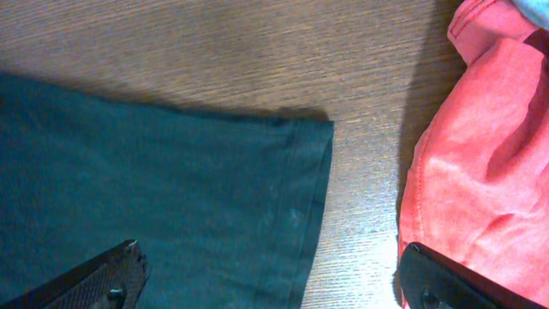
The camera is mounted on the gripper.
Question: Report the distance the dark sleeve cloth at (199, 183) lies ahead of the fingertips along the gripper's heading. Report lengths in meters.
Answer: Approx. 0.110m.

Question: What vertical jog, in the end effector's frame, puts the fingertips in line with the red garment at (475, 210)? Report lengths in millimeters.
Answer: Down by 32mm.

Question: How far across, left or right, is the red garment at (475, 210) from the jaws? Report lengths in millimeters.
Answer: Right by 125mm.

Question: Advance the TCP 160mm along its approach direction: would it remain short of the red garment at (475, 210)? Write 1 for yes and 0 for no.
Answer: 0

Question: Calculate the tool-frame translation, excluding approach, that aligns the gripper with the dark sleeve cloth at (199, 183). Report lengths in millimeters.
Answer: Left by 55mm, down by 37mm.

